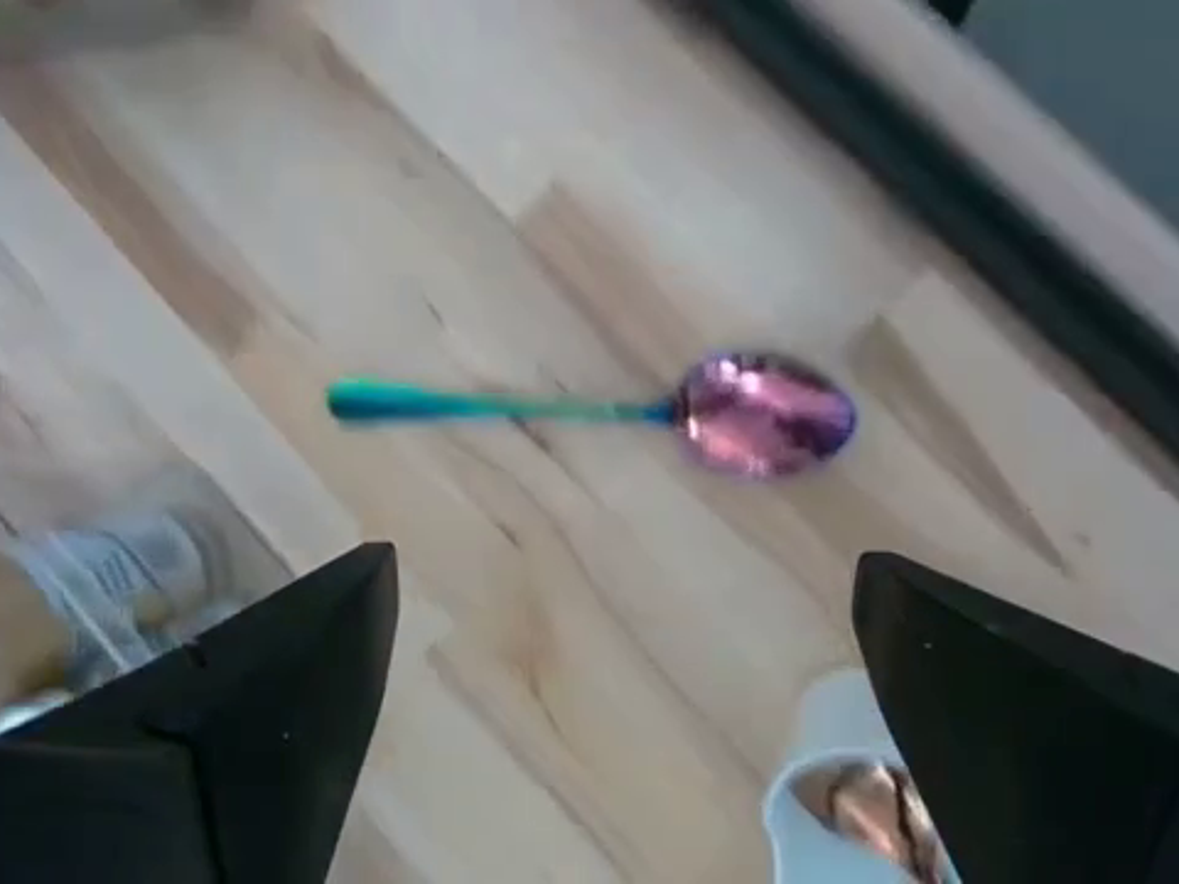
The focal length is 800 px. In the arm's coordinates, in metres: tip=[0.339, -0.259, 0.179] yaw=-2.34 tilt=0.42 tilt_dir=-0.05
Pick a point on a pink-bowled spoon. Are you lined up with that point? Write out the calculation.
Pink-bowled spoon: at (767, 411)
Going straight down, the gripper lands at: (732, 475)
Error right in the picture ~ 0.012 m
Error up in the picture ~ 0.023 m
Picture right, in the arm's axes = (cos(yaw), sin(yaw)) = (cos(-2.34), sin(-2.34)) = (-0.696, -0.718)
Picture up, in the arm's axes = (-sin(yaw), cos(yaw)) = (0.718, -0.696)
Move = error right * picture right + error up * picture up = 0.012 * (-0.696, -0.718) + 0.023 * (0.718, -0.696) = (0.008, -0.025) m
Target = tip + move = (0.339, -0.259) + (0.008, -0.025) = (0.347, -0.284) m
Length of the move = sqrt(0.008**2 + (-0.025)**2) = 0.026 m
Lined up (within 0.02 m)? 0.026 >= 0.02, so no
